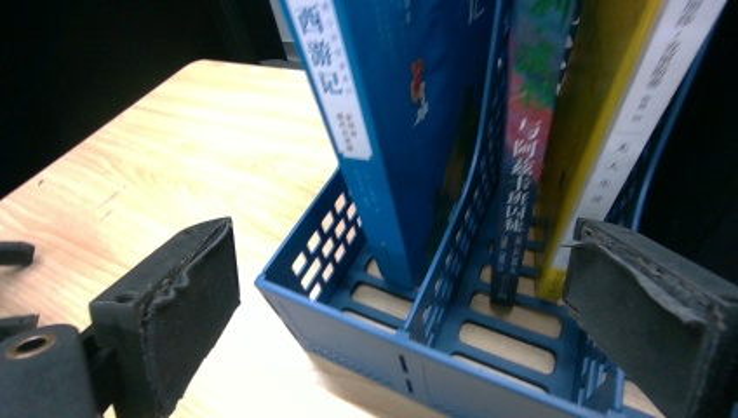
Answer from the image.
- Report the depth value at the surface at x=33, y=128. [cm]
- I'd estimate 119.5 cm.
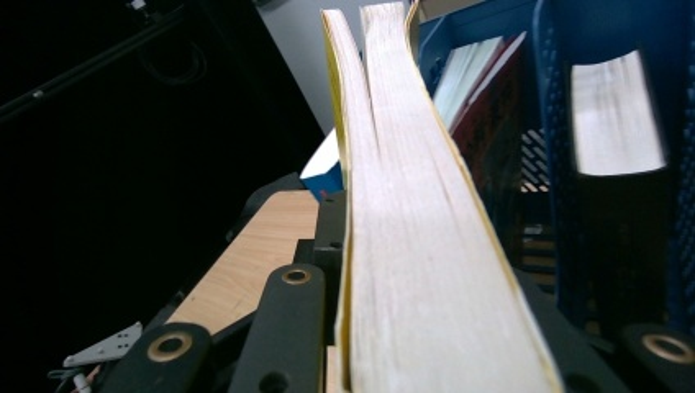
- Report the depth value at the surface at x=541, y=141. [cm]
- I'd estimate 36.4 cm.
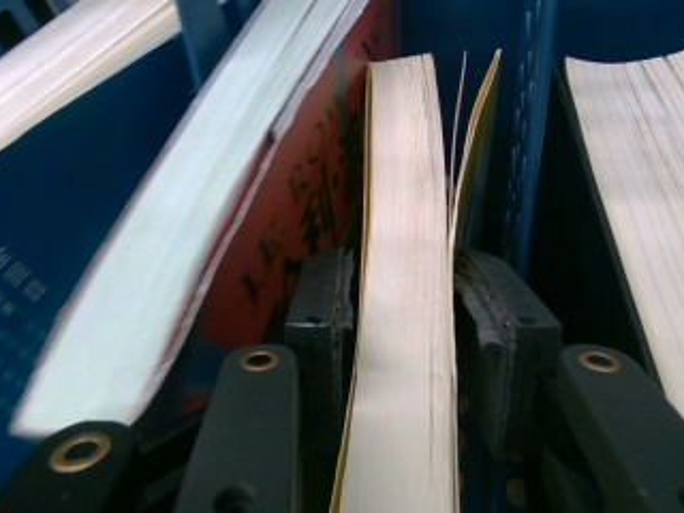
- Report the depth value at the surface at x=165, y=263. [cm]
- I'd estimate 7.5 cm.
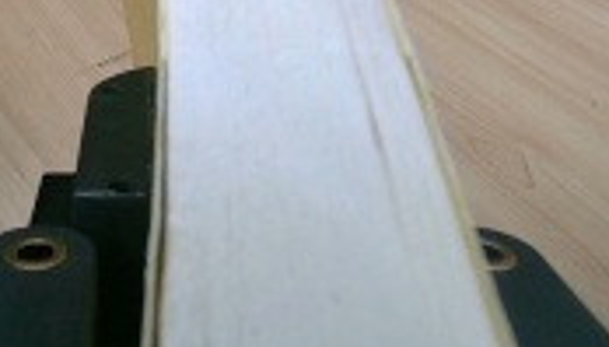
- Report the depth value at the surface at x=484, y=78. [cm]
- I'd estimate 36.9 cm.
